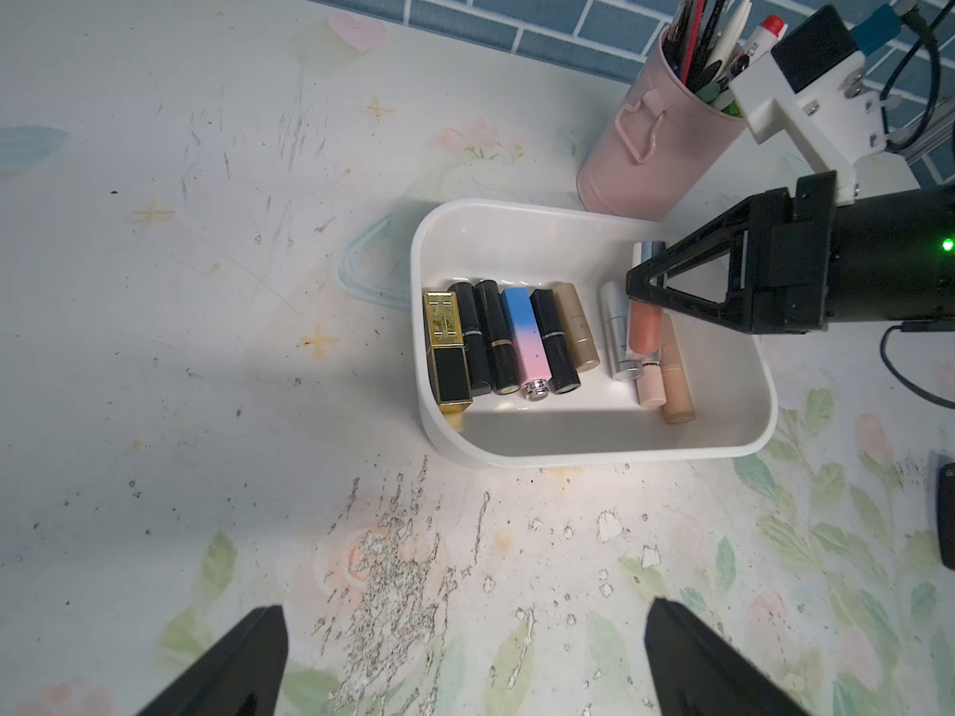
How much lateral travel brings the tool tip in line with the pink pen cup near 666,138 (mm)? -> Right: 152 mm.
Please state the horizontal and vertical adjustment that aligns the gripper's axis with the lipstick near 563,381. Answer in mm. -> Right: 71 mm and down: 43 mm.
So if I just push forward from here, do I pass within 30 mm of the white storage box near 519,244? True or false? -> False.
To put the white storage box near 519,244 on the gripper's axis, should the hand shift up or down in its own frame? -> Up.
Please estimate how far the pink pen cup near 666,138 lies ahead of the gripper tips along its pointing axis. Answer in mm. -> 284 mm.
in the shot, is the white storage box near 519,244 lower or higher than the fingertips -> Higher.
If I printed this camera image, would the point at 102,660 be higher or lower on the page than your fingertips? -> Lower.
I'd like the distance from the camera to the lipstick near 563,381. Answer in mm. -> 291 mm.
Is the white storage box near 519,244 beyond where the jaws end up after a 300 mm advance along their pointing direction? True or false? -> False.
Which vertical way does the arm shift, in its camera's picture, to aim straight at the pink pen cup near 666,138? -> Up.
